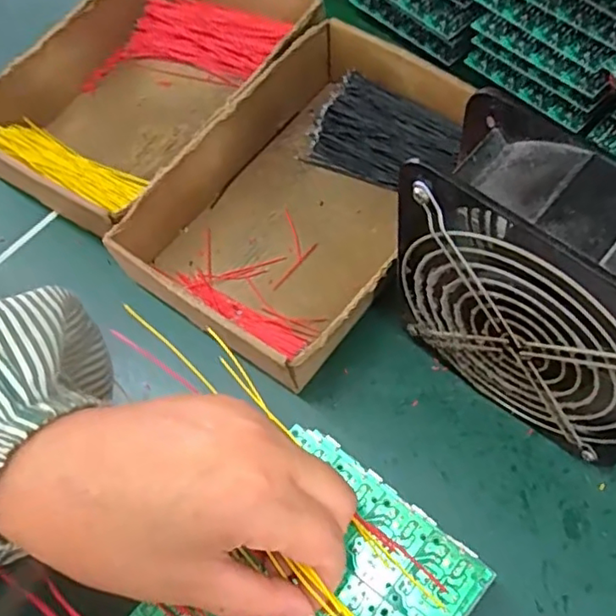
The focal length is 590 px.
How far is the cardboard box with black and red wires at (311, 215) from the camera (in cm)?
38.6
